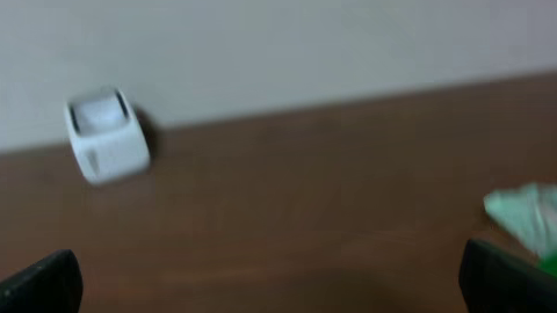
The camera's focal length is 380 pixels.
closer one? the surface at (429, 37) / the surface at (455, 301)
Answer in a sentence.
Of the surface at (429, 37) and the surface at (455, 301), the one in front from the camera's view is the surface at (455, 301).
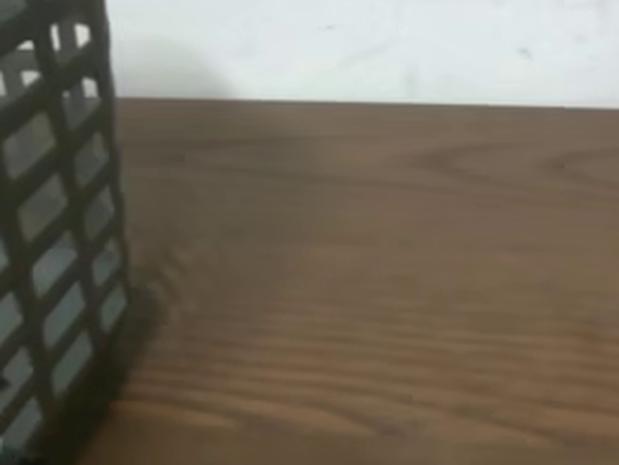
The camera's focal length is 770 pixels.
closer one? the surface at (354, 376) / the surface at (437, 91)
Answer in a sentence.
Of the surface at (354, 376) and the surface at (437, 91), the one in front from the camera's view is the surface at (354, 376).
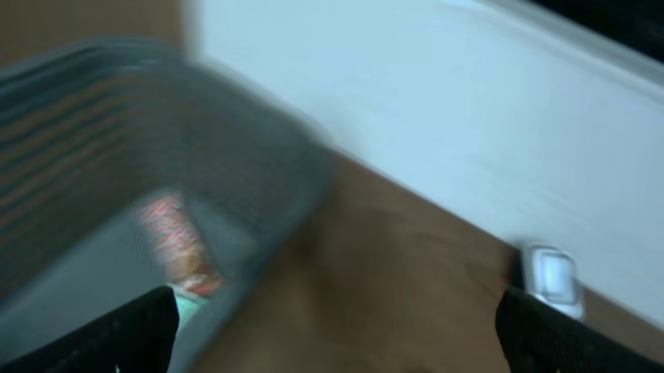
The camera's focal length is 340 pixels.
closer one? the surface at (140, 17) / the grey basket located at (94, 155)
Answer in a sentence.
Of the surface at (140, 17) and the grey basket located at (94, 155), the one in front from the camera's view is the grey basket located at (94, 155).
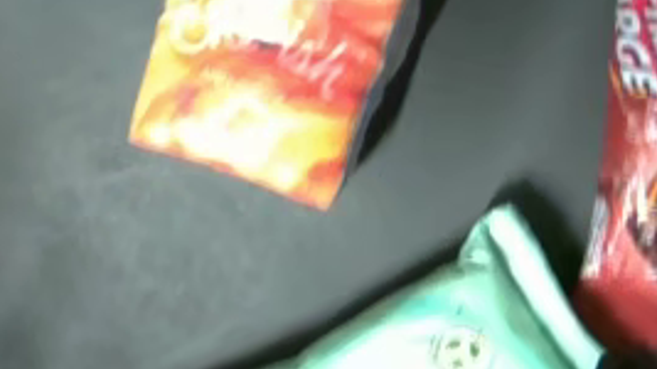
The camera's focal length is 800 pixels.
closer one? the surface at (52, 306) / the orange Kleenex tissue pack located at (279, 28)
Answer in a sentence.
Of the surface at (52, 306) and the orange Kleenex tissue pack located at (279, 28), the one in front from the camera's view is the orange Kleenex tissue pack located at (279, 28).
